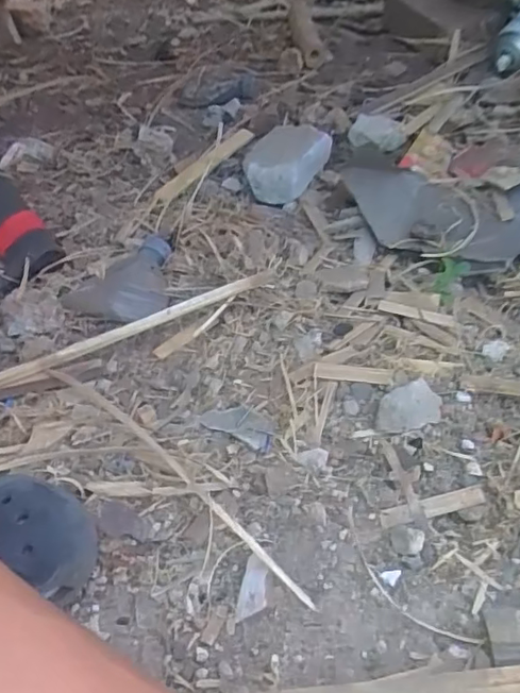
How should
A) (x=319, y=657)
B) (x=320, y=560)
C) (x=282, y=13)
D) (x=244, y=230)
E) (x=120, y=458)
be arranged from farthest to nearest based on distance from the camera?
1. (x=282, y=13)
2. (x=244, y=230)
3. (x=120, y=458)
4. (x=320, y=560)
5. (x=319, y=657)

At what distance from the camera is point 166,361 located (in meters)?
0.57

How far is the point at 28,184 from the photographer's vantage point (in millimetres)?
858

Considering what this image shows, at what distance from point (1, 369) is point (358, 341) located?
32.7 centimetres

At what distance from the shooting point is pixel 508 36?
34.69 inches

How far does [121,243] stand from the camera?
0.70m

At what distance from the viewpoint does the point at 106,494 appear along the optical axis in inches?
17.91

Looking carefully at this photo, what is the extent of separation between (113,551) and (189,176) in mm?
513

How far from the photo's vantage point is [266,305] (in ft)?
1.90

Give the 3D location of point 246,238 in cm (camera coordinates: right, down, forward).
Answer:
(-1.4, -11.3, 64.7)

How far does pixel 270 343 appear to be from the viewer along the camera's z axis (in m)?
0.54

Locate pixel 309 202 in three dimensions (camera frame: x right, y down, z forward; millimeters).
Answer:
(60, -173, 740)

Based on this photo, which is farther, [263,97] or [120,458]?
[263,97]

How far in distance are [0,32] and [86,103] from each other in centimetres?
40.5

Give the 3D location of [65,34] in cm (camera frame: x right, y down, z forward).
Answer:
(-37.5, -60.1, 120.9)

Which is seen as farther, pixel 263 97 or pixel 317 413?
pixel 263 97

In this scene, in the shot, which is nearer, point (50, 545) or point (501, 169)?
point (50, 545)

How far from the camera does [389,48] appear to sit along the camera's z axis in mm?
931

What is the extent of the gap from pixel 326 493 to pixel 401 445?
0.07 meters

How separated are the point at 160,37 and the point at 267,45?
225 mm

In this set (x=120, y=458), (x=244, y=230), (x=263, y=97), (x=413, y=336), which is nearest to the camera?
(x=120, y=458)

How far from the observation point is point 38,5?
50.07 inches

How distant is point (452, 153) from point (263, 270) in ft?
1.11
